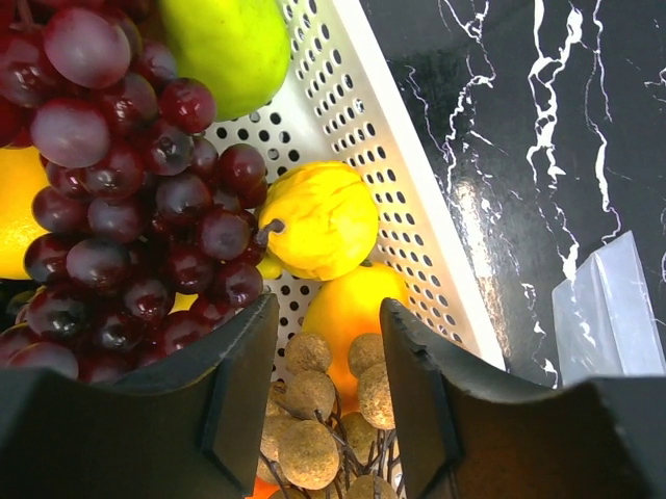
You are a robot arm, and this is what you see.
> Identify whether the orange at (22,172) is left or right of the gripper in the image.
left
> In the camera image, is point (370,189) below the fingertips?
no
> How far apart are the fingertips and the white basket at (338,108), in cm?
10.6 cm
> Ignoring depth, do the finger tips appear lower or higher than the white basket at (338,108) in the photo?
lower
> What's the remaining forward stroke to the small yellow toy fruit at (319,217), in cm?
5.1 cm
